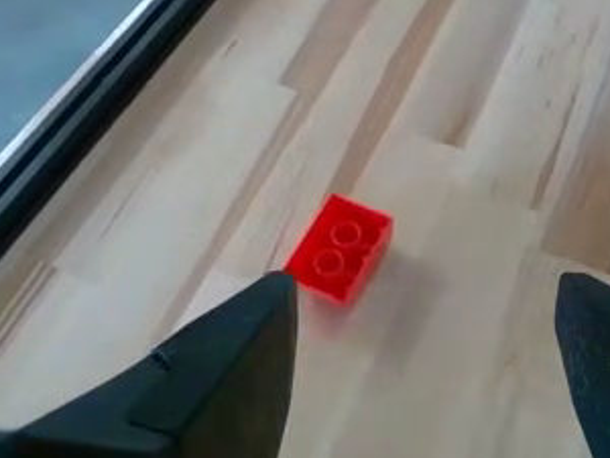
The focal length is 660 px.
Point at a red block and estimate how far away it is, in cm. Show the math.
Position in the image: (338, 249)
Edge pixels: (313, 292), (367, 206)
Size in pixels = √((367 − 313)² + (292 − 206)²) = 102 px
Actual size ≈ 4.6 cm
Distance = focal length × actual size ÷ size in pixels = 660 × 4.6 ÷ 102 = 29.8 cm
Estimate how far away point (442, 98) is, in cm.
37.0
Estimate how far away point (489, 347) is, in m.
0.286
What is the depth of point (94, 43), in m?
1.683
